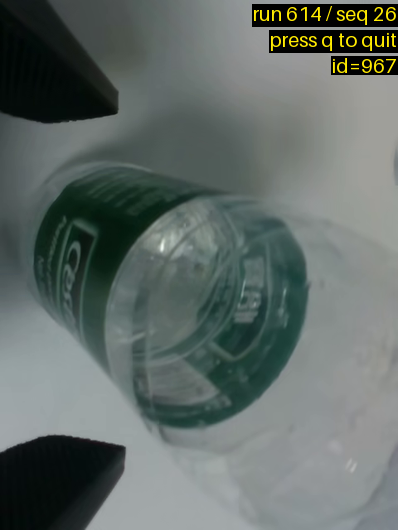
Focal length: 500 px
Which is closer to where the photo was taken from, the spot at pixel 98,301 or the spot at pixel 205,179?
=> spot at pixel 98,301
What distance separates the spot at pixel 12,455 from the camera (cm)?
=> 11.3
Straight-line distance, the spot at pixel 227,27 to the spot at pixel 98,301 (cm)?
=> 10.7
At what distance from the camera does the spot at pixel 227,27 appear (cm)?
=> 16.6
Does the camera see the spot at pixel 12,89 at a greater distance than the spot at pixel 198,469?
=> nope
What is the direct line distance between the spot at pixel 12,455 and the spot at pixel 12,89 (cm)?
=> 7.8
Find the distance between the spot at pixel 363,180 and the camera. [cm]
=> 23.4
